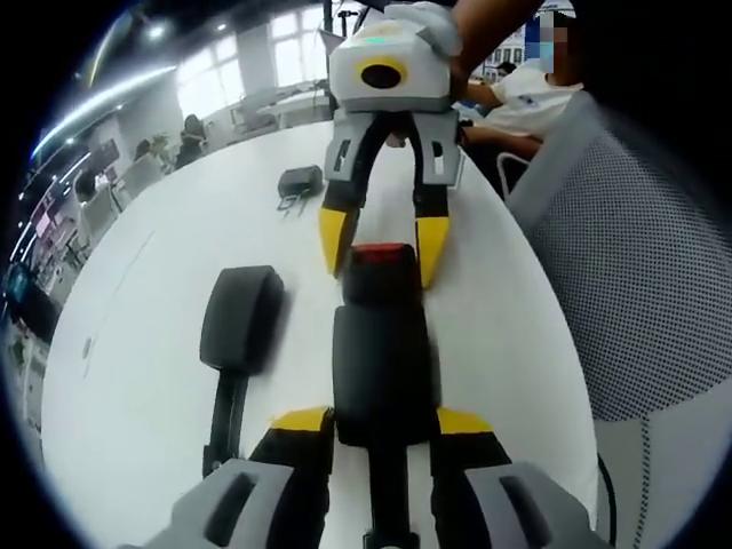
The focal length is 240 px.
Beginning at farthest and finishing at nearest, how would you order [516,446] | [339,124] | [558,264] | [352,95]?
1. [558,264]
2. [339,124]
3. [352,95]
4. [516,446]

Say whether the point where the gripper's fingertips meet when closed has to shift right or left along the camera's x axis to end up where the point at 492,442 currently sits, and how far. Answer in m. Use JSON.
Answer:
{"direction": "right", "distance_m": 0.038}

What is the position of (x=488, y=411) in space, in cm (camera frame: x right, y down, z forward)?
(6.5, 7.0, 12.2)

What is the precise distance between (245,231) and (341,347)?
204 millimetres

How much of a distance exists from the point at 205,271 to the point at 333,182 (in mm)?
164

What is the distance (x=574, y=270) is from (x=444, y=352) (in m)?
0.156

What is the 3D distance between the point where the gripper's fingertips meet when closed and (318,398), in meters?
0.044

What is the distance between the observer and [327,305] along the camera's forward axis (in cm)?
17.3

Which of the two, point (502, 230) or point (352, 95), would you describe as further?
point (502, 230)

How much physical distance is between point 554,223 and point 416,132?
170mm

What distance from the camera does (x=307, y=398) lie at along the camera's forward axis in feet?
0.437

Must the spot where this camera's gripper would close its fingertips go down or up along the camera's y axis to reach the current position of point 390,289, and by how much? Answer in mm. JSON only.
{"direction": "up", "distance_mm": 61}

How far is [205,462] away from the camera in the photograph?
9.5 centimetres

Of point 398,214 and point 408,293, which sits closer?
point 408,293

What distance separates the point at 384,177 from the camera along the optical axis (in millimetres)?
290

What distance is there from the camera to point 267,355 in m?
0.151

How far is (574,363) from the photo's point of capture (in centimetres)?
13.2

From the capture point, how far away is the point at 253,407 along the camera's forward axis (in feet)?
0.421

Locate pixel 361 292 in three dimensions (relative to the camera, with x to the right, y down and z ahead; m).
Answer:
(-0.011, -0.001, 0.148)

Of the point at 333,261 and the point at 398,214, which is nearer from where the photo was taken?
the point at 333,261

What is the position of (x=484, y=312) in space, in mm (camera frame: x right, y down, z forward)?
(76, 13, 164)

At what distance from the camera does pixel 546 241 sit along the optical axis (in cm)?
21.0

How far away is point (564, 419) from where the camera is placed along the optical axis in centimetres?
11.0

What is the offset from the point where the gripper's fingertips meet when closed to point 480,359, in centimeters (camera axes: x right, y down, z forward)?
(6.2, -1.6, 2.8)

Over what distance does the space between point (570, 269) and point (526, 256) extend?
4.8cm

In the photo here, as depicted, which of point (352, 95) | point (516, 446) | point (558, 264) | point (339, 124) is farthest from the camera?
point (558, 264)

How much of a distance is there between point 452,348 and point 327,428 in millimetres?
93
